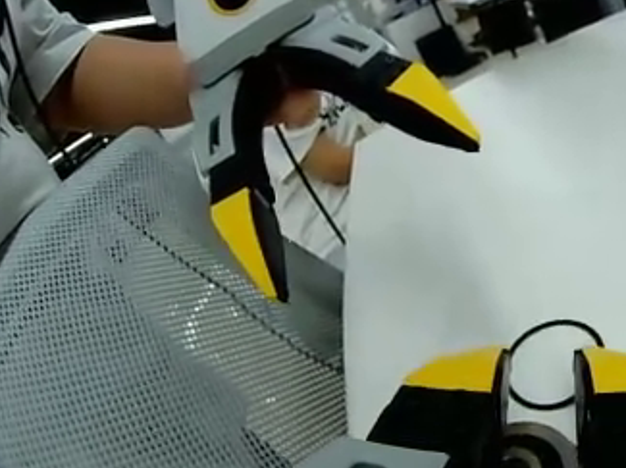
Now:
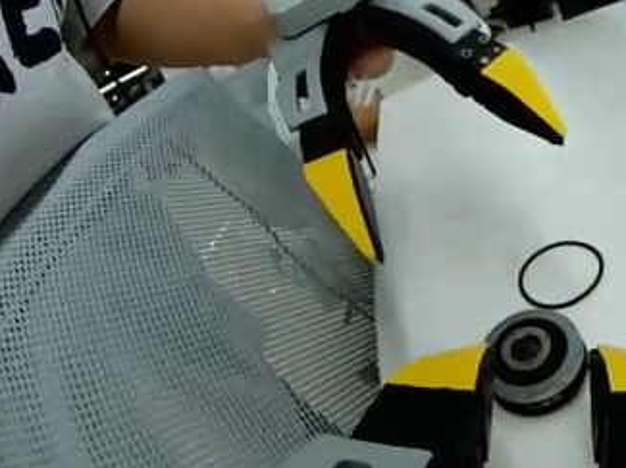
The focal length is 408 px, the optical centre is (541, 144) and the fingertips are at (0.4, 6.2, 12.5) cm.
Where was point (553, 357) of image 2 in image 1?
out of view
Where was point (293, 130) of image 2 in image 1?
[205, 175]
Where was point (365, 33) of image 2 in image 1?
[285, 76]
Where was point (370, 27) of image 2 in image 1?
[289, 69]
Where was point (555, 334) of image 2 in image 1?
[546, 456]
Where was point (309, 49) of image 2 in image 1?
[224, 95]
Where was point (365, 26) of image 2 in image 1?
[283, 68]
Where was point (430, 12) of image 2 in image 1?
[339, 43]
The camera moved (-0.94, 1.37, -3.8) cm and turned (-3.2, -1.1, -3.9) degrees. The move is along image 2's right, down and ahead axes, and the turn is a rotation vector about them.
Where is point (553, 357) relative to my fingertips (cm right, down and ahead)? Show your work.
Match in image 1: out of view, so can't triangulate
Estimated depth ≈ 13.7 cm
Right of the camera ≈ 0.5 cm
Down from the camera ≈ 7.9 cm
From the fingertips = (right, down, depth) - fingertips = (0.5, 7.9, 13.7) - (0.4, 6.2, 12.5) = (0.1, 1.7, 1.2) cm
Between the fingers? maybe
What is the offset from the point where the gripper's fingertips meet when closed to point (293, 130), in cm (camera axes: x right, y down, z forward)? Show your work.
Match in image 1: (205, 175)
Lens distortion: too large to triangulate
Estimated depth ≈ 15.9 cm
Right of the camera ≈ -11.1 cm
Down from the camera ≈ -0.7 cm
From the fingertips = (right, down, depth) - fingertips = (-11.1, -0.7, 15.9) - (0.4, 6.2, 12.5) = (-11.5, -6.9, 3.4) cm
Between the fingers? no
